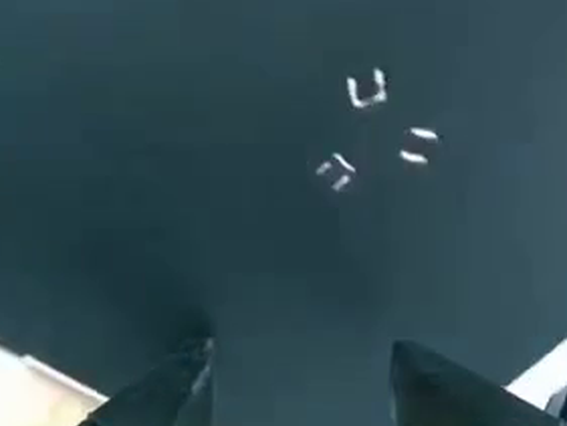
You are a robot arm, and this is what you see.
### Say the depth of point [475, 71].
121 millimeters.

### how far away is the point at [202, 148] from the camera in this shot
111 millimeters.

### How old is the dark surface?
I can't tell its age from a photo.

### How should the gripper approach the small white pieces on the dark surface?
Come down slowly and close gently, so that the pieces aren't knocked out of place or pressed hard into the surface.

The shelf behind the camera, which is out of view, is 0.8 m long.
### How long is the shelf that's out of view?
0.8 m

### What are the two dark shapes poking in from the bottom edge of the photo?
They look like the fingers of the gripper.

